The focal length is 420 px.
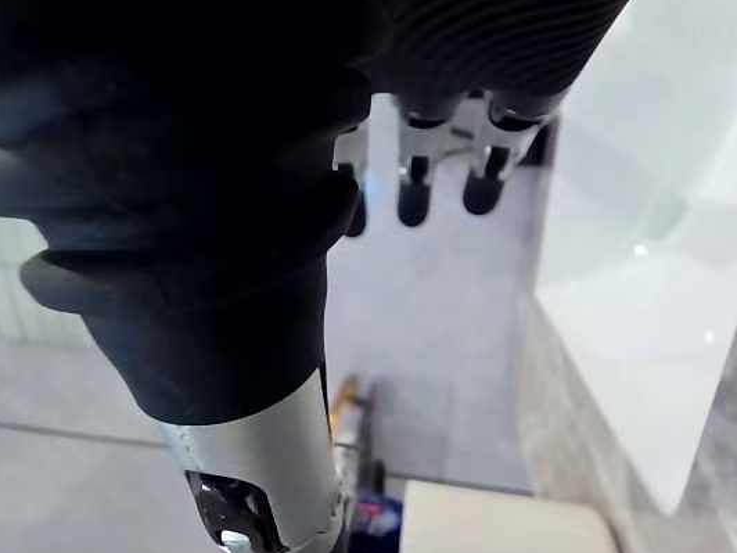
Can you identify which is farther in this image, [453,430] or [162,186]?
[453,430]

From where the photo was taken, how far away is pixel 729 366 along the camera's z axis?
0.179 metres

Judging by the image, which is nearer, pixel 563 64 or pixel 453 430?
pixel 563 64

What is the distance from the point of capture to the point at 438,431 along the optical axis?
0.668m

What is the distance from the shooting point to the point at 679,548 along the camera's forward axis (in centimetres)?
20.4

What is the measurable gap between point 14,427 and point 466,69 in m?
1.083

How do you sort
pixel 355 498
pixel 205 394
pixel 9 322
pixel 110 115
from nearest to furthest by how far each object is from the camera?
pixel 110 115 < pixel 205 394 < pixel 355 498 < pixel 9 322

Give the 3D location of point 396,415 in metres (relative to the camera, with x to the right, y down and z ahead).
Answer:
(0.045, 0.225, 0.675)

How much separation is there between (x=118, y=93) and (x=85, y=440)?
95.8 cm

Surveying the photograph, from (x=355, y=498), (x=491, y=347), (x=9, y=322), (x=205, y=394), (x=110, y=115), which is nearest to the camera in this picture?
(x=110, y=115)

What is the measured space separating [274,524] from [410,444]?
2.141ft

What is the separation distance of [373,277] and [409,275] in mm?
53

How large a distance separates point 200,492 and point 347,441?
57.6cm

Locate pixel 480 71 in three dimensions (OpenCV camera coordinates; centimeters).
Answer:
(1.9, -3.6, 7.2)

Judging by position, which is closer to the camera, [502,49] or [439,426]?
[502,49]

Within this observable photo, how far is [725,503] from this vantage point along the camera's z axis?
6.87 inches

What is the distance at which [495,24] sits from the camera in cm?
6.1

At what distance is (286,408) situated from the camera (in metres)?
0.072

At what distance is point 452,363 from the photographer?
623 mm

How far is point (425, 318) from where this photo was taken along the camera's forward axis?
1.997 feet

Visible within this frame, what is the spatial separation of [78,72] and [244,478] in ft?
0.214

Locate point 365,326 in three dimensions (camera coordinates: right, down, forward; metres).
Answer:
(-0.006, 0.076, 0.635)

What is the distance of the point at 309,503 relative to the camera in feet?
0.277
